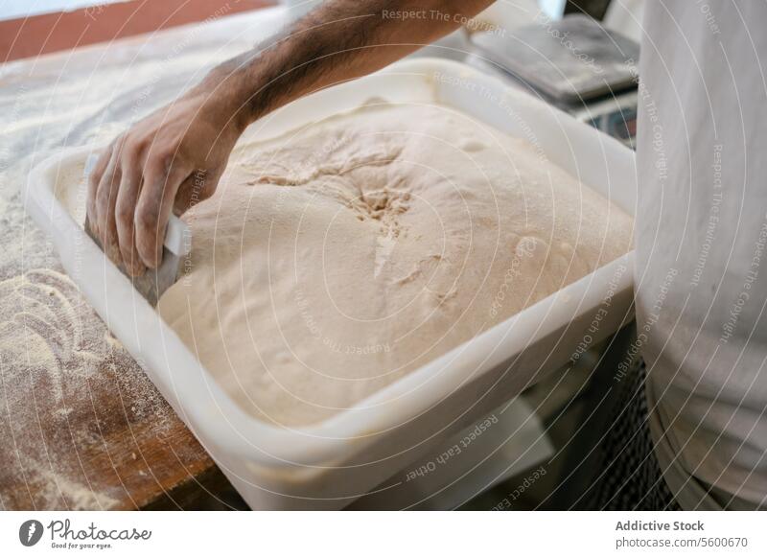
### width of the white plastic container?
1) 164.1 cm
2) 86.6 cm
3) 45.6 cm
4) 24.1 cm
3)

### For this image, determine the depth of the metal dough scraper.
1) 148.9 cm
2) 83.6 cm
3) 47.0 cm
2)

